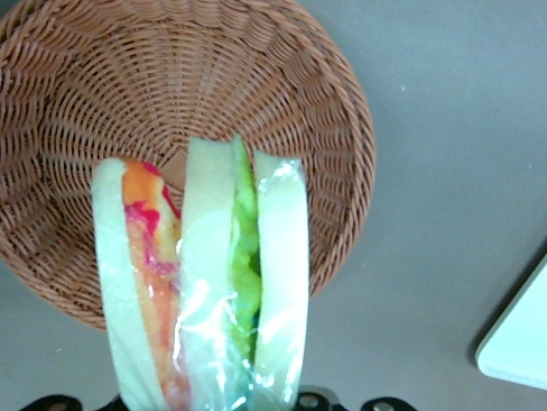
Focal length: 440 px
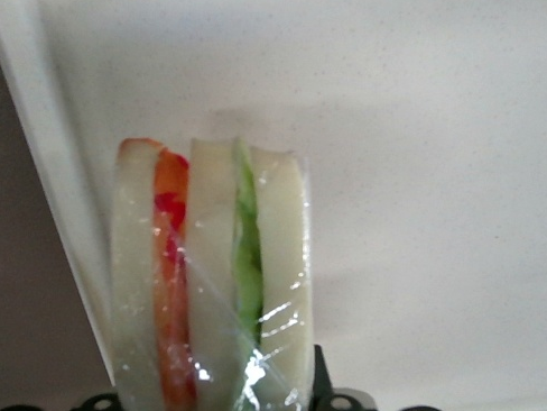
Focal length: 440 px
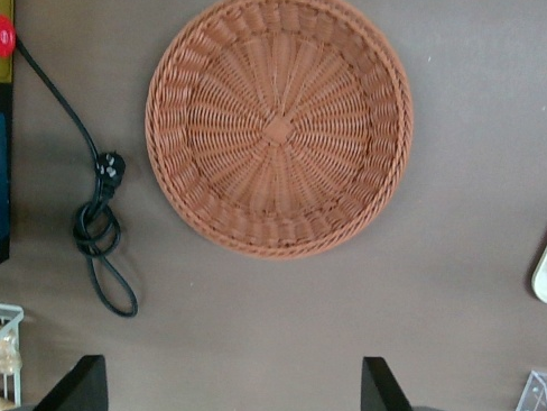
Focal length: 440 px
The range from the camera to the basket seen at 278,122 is 20 inches.
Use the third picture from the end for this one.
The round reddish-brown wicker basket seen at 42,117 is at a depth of 13 inches.
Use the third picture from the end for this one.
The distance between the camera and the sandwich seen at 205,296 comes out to 4 inches.
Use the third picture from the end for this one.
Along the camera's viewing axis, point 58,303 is 14 inches out.
